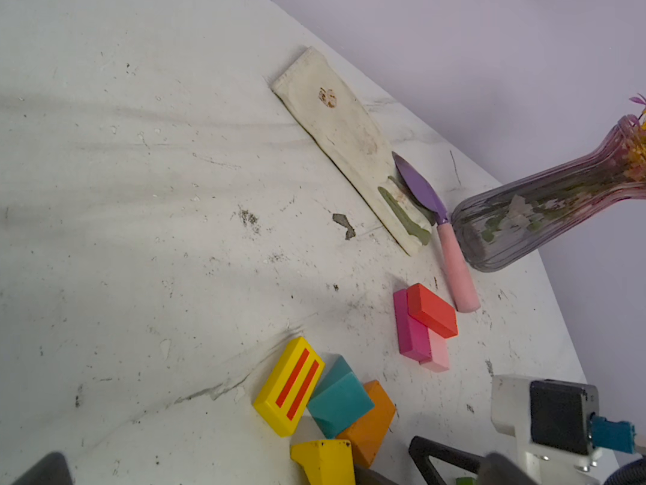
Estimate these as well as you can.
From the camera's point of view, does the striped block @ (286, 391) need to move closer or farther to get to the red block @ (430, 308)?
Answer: Farther
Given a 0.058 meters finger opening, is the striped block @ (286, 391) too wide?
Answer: No
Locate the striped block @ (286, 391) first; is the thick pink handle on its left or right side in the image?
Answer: Right
